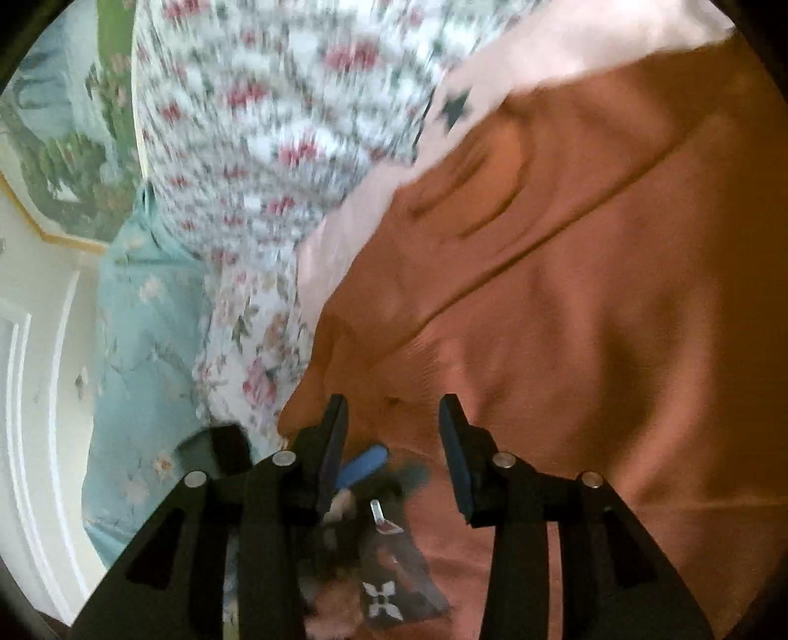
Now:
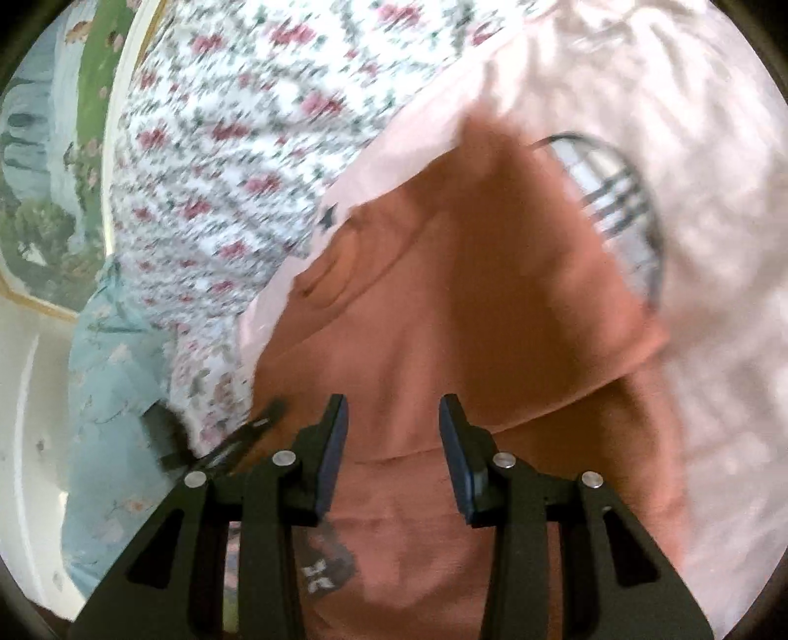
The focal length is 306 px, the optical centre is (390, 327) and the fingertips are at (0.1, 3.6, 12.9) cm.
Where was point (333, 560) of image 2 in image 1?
[411, 591]
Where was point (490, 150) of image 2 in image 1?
out of view
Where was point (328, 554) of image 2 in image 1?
[403, 581]
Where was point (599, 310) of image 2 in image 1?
out of view
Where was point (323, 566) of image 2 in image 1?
[392, 591]
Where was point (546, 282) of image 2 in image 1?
out of view
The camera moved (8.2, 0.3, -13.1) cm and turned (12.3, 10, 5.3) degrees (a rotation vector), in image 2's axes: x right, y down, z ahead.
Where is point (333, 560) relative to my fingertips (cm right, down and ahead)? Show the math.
Match in image 1: (411, 591)
Lens distortion: too large to triangulate
Estimated depth: about 24.1 cm
Right of the camera: about -5.9 cm
Down from the camera: about 23.8 cm
From the fingertips = (right, down, depth) - fingertips = (-5.9, 23.8, 24.1) - (0.1, 3.6, 12.9) = (-6.0, 20.2, 11.2) cm
If I closed now, would that point be between the fingertips? no
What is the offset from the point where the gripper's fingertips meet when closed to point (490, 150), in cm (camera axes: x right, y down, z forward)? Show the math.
Match in image 1: out of view, so can't triangulate
Estimated depth: about 19.7 cm
Right of the camera: about 7.6 cm
Down from the camera: about -13.5 cm
From the fingertips = (right, down, depth) - fingertips = (7.6, -13.5, 19.7) - (0.1, 3.6, 12.9) = (7.5, -17.1, 6.8) cm
If I closed now, would that point be between the fingertips? no
